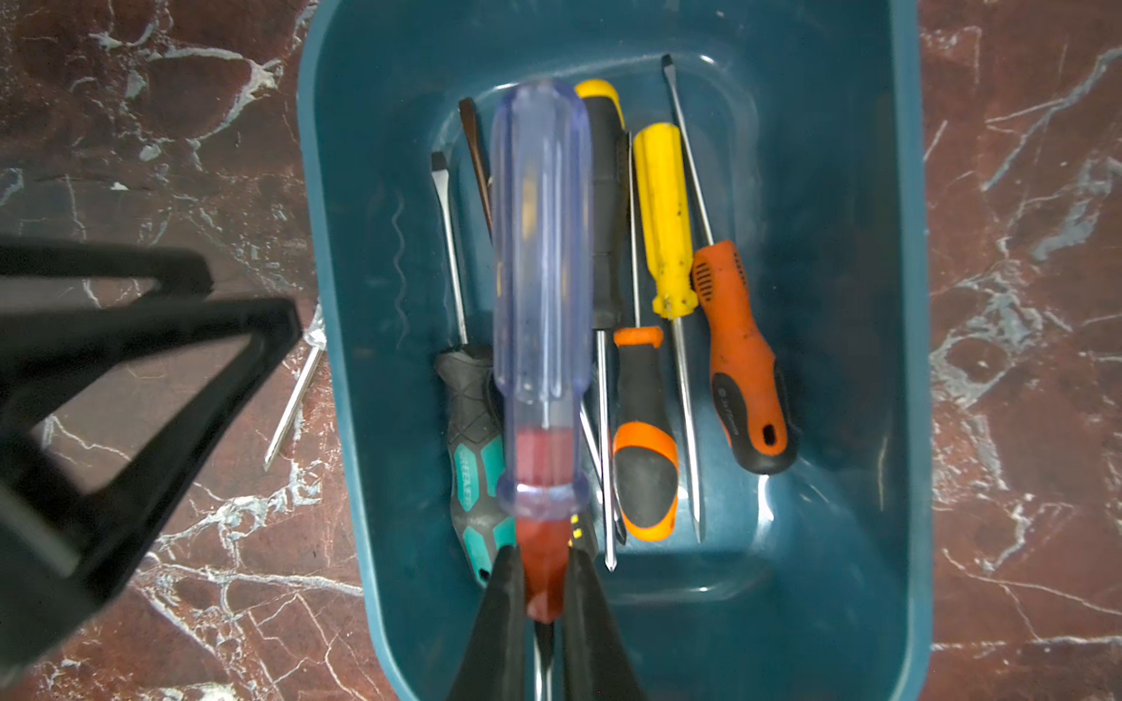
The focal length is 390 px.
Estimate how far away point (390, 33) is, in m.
0.129
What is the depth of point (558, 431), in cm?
8.1
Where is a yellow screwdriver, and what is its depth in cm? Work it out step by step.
Position in the image: (660, 171)
Edges: (655, 124), (700, 541)
Apparent size = √((700 − 655)² + (541 − 124)²) = 419 px
Physical size ≈ 16.1 cm
Distance from the camera = focal length × physical size / apparent size = 390 × 16.1 / 419 = 15.0 cm
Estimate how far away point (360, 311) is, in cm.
13.0
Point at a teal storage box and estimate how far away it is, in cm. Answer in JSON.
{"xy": [785, 609], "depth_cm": 15.1}
